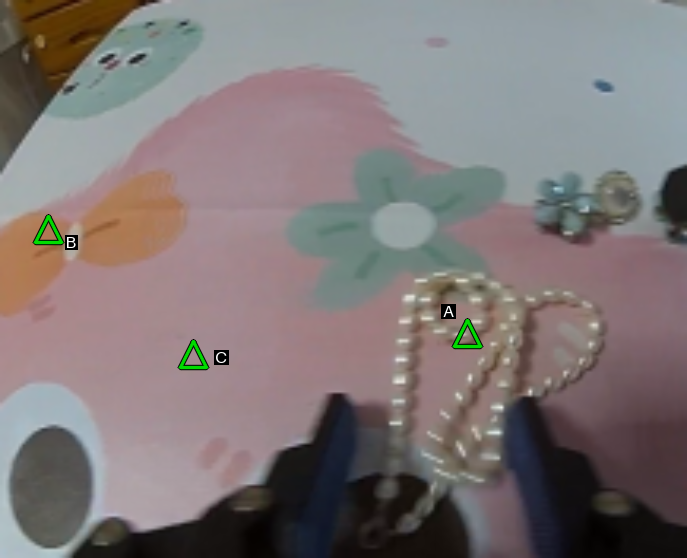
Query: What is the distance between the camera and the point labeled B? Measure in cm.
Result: 19.5
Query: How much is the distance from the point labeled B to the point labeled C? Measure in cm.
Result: 11.2
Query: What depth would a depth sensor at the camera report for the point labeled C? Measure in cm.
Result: 14.9
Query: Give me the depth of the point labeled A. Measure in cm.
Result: 13.9
